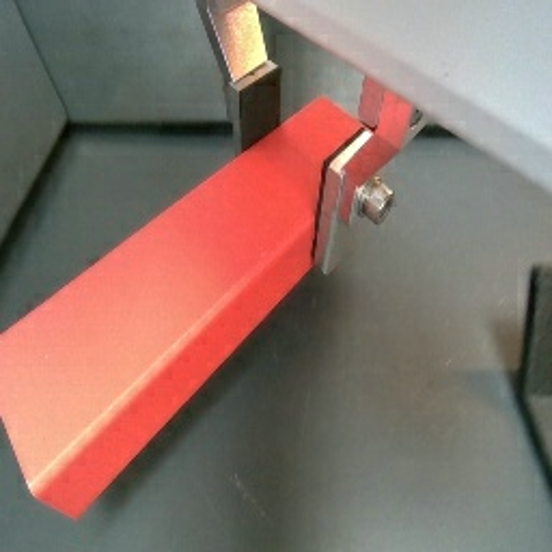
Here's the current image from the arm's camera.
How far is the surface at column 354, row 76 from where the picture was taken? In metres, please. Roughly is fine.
0.23 metres.
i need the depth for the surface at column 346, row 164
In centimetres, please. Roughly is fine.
12 centimetres.
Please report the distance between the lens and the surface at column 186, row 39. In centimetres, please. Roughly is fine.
23 centimetres.
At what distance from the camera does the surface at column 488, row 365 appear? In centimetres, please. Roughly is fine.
15 centimetres.
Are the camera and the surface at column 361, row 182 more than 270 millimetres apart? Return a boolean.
False
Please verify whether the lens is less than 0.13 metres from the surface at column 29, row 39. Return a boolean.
False
